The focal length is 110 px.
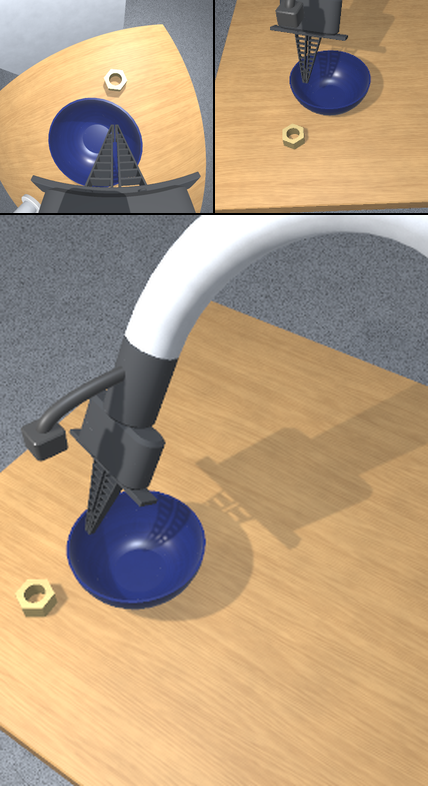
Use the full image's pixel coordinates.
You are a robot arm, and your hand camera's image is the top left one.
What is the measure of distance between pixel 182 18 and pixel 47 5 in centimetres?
150.2

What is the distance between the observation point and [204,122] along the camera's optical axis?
792 millimetres

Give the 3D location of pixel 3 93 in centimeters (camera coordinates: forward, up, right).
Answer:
(25.0, 4.3, -34.2)

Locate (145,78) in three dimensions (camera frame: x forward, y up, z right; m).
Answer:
(0.216, 0.059, 0.082)

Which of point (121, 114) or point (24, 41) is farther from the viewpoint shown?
point (24, 41)

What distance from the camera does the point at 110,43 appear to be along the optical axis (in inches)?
8.84

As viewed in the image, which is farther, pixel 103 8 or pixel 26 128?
pixel 103 8

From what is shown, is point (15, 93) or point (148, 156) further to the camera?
point (15, 93)

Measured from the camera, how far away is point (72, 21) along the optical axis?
409 mm

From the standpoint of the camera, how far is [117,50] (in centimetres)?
22.3

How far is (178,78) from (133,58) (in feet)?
0.376

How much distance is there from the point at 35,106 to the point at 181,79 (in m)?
0.356

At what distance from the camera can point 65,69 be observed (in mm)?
231

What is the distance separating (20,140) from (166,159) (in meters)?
0.382

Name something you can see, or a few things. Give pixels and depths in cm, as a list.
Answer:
- bowl (88, 135): 21.8 cm
- nut (116, 74): 20.9 cm

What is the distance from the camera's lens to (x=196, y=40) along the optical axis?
0.817 m

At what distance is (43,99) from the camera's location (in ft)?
0.766

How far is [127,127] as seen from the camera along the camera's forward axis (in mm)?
189
